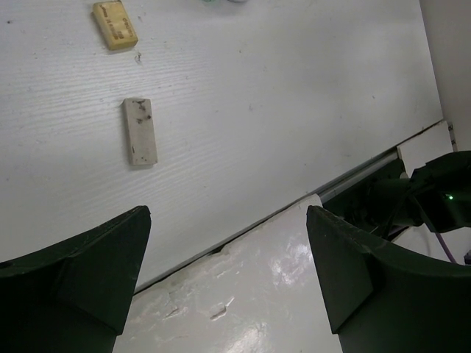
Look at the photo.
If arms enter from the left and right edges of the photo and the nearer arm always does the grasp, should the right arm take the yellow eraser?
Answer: no
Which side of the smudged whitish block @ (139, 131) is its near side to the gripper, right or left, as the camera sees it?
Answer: right
